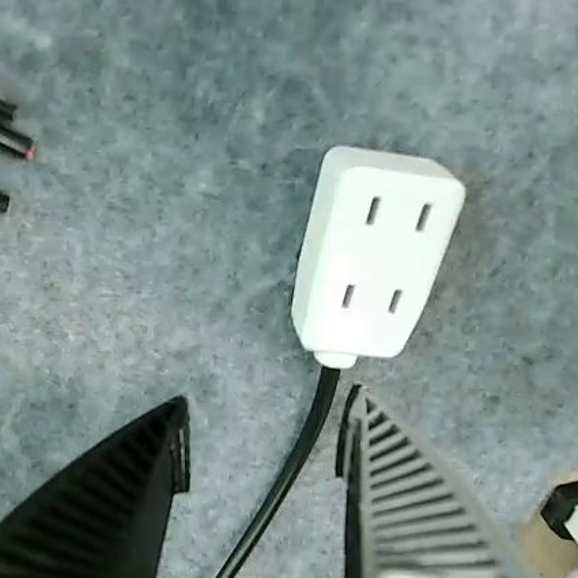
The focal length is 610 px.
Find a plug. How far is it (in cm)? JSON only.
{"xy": [384, 211], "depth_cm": 13.7}
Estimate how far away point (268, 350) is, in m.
0.176
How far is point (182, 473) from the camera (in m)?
0.123
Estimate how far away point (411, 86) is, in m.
0.144
